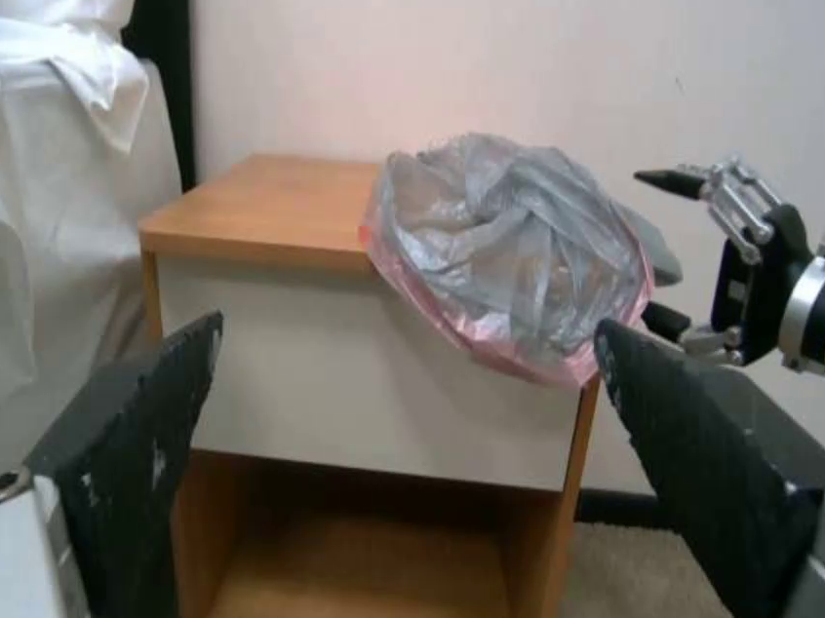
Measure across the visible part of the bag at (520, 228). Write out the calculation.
Real span ≈ 16.6 cm
Edges: (440, 330), (573, 162)
Span in the image = √((573 - 440)² + (330 - 162)²) = 214 px
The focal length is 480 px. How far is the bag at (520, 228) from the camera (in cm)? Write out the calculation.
Depth = focal length · real span / span in the image = 480 · 16.6 / 214 = 37.2 cm
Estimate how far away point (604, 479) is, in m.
0.78
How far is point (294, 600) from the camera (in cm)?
58.1
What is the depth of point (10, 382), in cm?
27.3
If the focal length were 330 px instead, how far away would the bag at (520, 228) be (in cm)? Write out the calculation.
Depth = focal length · real span / span in the image = 330 · 16.6 / 214 = 25.6 cm
